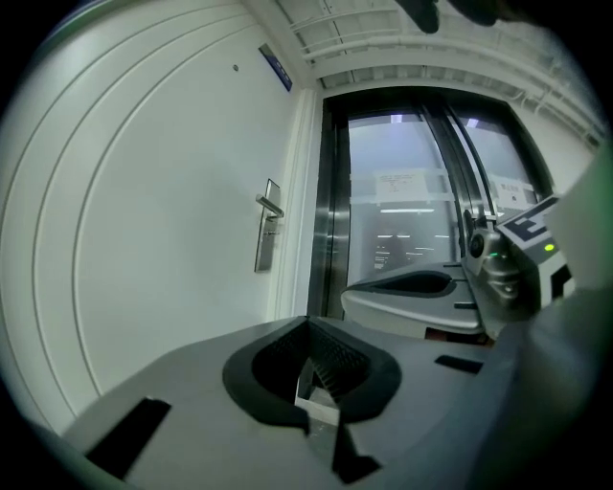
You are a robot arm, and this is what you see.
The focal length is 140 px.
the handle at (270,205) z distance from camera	40 cm
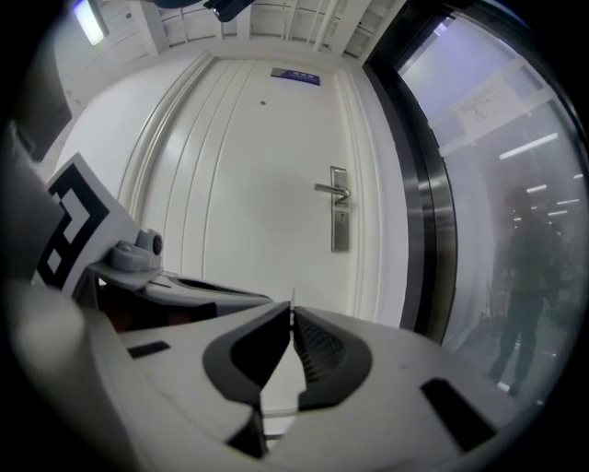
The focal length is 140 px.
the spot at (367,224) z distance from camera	47 cm
